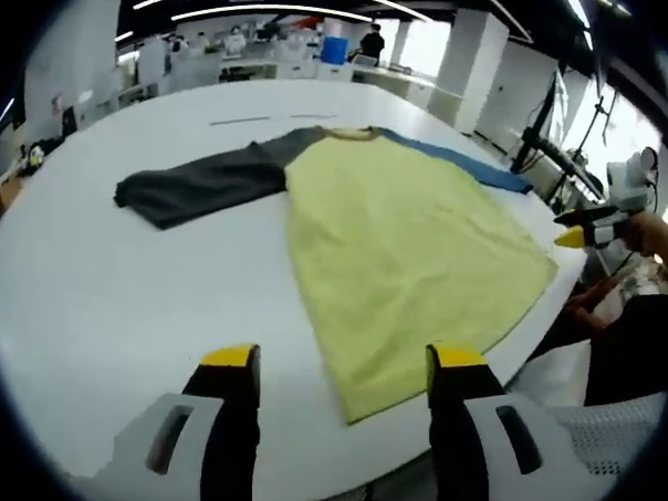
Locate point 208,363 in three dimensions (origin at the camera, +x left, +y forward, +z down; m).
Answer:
(0.054, 0.081, 0.048)

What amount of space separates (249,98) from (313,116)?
0.826 ft

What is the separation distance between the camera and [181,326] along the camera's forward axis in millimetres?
142

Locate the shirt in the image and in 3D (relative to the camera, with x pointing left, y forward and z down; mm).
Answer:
(404, 237), at (-73, 236, -14)

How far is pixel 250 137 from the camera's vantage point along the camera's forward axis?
354 millimetres

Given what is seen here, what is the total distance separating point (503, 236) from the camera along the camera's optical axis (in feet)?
0.89

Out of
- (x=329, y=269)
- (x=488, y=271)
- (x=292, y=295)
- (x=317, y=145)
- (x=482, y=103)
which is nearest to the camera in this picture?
(x=292, y=295)

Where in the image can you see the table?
(111, 286)

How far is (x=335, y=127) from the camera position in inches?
16.82

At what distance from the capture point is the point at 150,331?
0.432 feet

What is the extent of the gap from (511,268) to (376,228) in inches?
7.21

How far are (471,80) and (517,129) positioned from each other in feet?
4.38

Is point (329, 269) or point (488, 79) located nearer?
point (329, 269)

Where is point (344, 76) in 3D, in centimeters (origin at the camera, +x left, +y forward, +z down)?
(-9.5, 193.9, -178.5)

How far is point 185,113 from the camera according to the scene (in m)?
0.45

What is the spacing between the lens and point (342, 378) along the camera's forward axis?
0.14 meters

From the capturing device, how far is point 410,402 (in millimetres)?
131

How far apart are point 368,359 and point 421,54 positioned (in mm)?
6231

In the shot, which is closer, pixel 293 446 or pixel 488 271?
pixel 293 446
